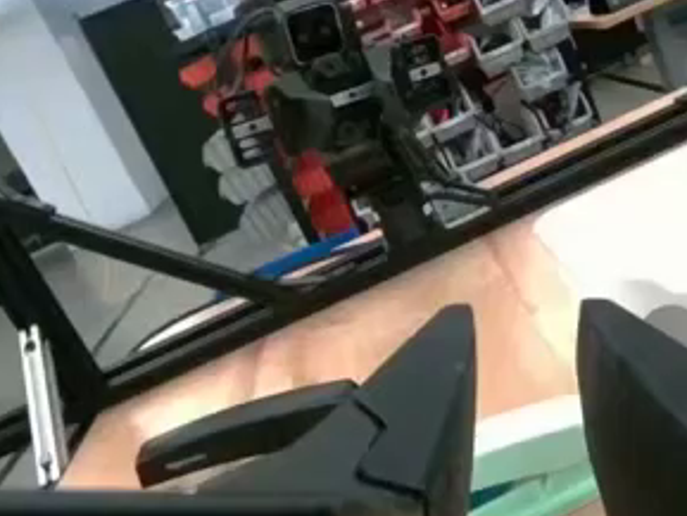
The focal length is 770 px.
From the lens, the surface at 478,464 is about 368 millimeters away.
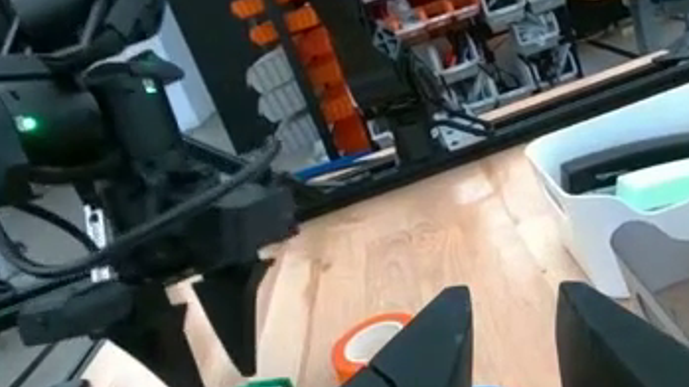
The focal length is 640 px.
From the lens, the surface at 190,265 is about 398 millimeters away.
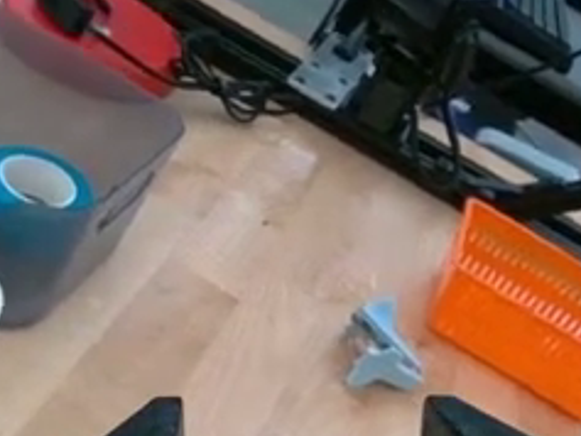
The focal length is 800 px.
From the lens, the surface at 273,243 is about 525 millimeters away.
